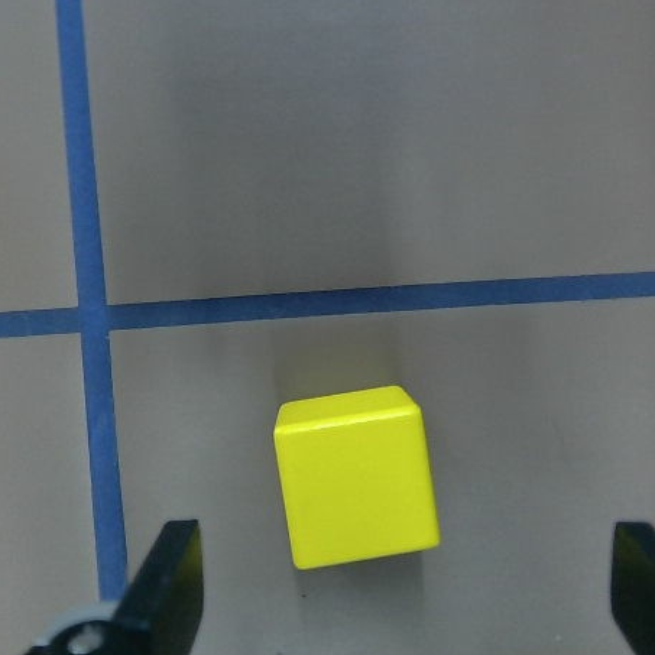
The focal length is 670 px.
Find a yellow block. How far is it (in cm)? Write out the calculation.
Pixel: (353, 457)
Endpoints: (342, 395), (368, 557)
Span in the image = sqrt((368 - 342)**2 + (557 - 395)**2) = 164 px
Real span ~ 5.9 cm
Depth = focal length * real span / span in the image = 670 * 5.9 / 164 = 24.1 cm
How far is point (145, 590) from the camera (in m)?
0.12
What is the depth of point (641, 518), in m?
0.28
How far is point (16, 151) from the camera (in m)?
0.26
